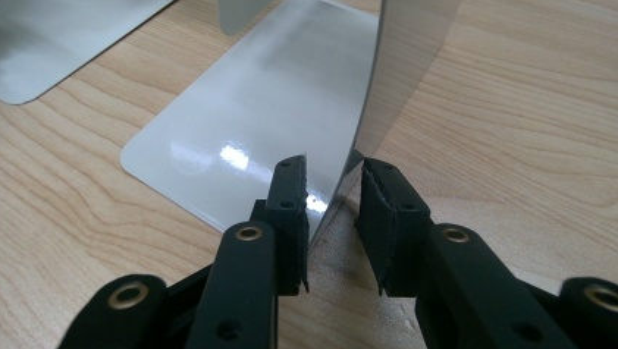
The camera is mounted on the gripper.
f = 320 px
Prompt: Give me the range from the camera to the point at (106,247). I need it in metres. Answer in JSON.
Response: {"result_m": 0.107}

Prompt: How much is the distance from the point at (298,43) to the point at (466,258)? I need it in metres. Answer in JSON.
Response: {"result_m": 0.132}

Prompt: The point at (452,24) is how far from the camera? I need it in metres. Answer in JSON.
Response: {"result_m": 0.167}

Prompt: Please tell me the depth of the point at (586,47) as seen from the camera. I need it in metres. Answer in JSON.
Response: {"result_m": 0.158}

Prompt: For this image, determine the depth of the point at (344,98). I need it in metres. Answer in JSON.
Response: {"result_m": 0.140}

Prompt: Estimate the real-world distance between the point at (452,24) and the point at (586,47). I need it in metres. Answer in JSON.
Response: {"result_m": 0.065}

